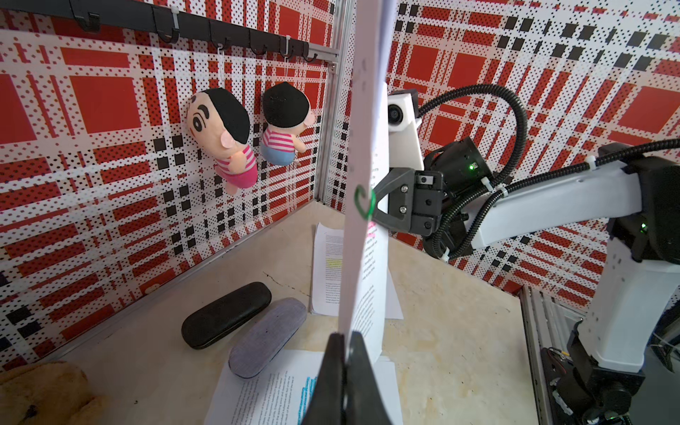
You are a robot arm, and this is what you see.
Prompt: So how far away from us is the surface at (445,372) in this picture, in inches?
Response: 18.2

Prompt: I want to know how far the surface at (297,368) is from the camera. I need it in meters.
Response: 0.422

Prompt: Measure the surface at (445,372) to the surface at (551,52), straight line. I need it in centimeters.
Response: 67.1

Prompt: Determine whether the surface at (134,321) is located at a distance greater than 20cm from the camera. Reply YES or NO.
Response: YES

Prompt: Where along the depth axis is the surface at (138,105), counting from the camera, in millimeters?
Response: 372

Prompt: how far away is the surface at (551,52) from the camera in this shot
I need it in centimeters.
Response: 51.9

